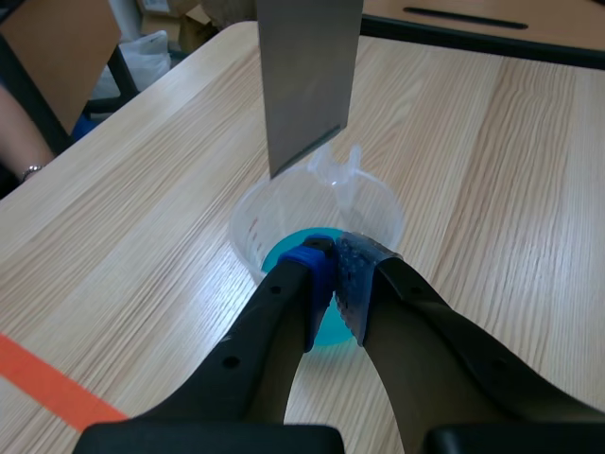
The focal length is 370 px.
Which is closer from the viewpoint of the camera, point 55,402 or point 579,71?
point 55,402

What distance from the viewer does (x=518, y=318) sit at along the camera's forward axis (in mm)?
251

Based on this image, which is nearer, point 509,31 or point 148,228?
point 148,228

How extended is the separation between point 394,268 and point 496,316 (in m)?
0.195

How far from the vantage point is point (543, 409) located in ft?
0.183

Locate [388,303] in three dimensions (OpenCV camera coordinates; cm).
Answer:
(2.1, 1.7, 9.3)

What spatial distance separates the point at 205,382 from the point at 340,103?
11.1 centimetres

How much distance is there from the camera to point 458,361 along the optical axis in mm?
68

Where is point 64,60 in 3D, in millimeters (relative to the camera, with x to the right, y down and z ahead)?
(-705, -513, 1077)

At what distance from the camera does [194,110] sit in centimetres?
43.3

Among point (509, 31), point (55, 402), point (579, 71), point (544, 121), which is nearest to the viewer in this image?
point (55, 402)

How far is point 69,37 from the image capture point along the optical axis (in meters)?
1.108

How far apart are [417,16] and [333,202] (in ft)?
1.428

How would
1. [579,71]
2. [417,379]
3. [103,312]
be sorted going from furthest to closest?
[579,71] → [103,312] → [417,379]

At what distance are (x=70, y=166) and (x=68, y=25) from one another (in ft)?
3.379

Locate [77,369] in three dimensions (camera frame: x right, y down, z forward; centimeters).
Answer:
(-15.4, 9.1, 24.9)

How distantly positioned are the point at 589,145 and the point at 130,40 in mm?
2124

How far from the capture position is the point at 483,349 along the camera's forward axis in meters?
0.069

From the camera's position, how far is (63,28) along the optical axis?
42.78 inches

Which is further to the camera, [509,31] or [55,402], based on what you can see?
[509,31]

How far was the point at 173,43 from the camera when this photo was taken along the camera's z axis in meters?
1.896

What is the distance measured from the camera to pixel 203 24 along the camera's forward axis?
184.4cm

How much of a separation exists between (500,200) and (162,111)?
377 mm
